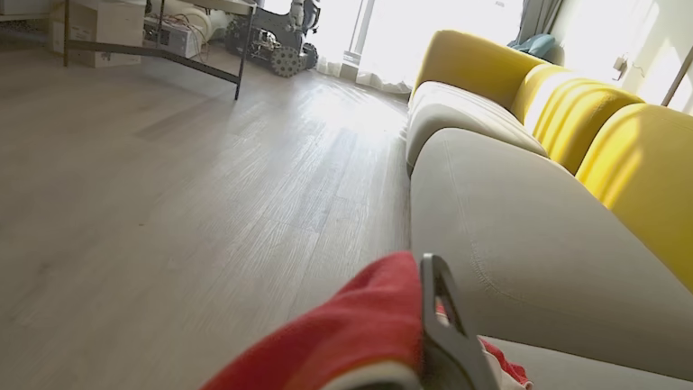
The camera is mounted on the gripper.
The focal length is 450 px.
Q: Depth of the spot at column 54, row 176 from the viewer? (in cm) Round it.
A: 135
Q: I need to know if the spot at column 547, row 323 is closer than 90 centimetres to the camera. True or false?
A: True
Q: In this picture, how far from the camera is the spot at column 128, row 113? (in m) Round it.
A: 1.92
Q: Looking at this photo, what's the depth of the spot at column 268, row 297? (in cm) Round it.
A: 109
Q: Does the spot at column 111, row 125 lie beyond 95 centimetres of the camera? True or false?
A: True
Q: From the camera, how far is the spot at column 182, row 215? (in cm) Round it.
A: 132
